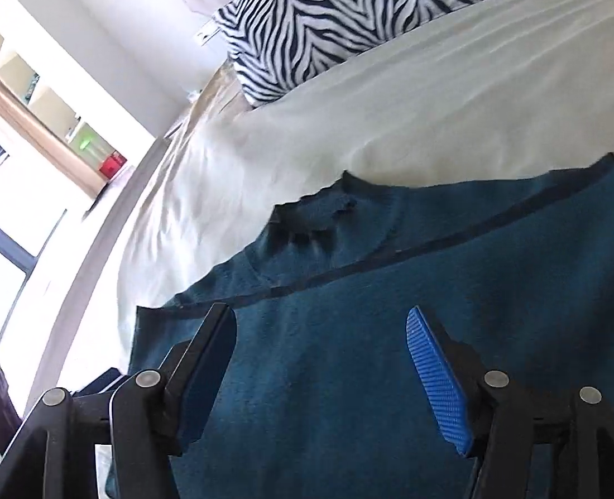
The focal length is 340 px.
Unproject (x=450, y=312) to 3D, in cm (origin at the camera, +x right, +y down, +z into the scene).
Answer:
(8.0, 3.7, 18.1)

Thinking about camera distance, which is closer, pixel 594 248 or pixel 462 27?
pixel 594 248

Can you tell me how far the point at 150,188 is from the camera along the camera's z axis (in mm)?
825

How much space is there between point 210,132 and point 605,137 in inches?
29.59

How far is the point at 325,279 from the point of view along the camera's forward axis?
10.28 inches

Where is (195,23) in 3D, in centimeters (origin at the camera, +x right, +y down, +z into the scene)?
(-63.3, -122.3, 153.1)

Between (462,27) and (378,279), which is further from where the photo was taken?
(462,27)

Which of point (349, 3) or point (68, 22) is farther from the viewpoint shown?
point (68, 22)

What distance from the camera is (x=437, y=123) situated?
289 millimetres

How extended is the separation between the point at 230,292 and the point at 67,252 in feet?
6.685

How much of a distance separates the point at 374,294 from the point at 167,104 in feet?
7.004

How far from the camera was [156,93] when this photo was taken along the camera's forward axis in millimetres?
1849

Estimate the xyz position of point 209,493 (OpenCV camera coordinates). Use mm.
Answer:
(-74, 185, 204)

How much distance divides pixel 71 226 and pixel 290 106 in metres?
2.256

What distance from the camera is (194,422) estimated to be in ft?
0.252

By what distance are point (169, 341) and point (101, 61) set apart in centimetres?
198.9

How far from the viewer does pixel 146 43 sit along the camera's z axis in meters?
1.644

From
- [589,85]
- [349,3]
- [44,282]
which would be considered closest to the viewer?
[589,85]

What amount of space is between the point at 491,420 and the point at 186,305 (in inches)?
13.54

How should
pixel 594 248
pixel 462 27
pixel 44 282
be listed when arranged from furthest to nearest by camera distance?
pixel 44 282 → pixel 462 27 → pixel 594 248

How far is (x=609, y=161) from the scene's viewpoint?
147mm

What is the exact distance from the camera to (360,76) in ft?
1.504

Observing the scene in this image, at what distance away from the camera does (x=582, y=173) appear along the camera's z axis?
0.519 ft
